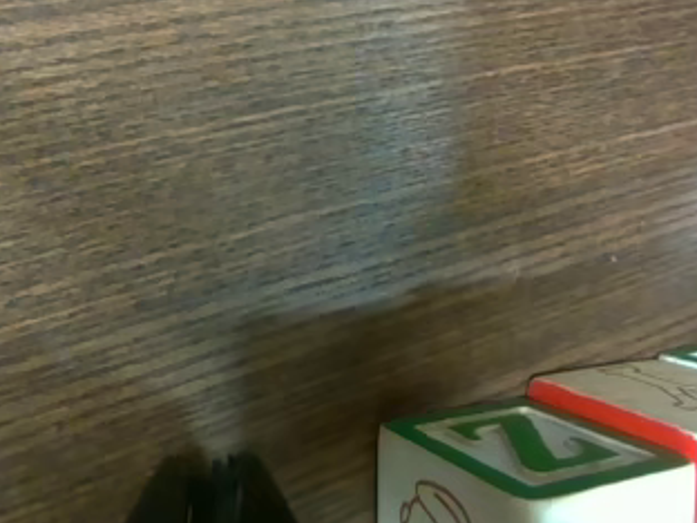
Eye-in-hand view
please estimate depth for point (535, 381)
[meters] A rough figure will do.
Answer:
0.13 metres.
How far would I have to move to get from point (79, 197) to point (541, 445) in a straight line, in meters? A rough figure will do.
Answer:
0.07 metres.
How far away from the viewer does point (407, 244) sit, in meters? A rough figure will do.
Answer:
0.11 metres.
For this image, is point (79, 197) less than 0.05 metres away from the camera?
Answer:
No.
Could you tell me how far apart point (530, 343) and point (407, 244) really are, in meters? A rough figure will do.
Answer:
0.03 metres.
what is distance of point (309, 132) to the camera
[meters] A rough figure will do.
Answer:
0.10 metres.
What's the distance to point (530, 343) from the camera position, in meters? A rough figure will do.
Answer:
0.13 metres.
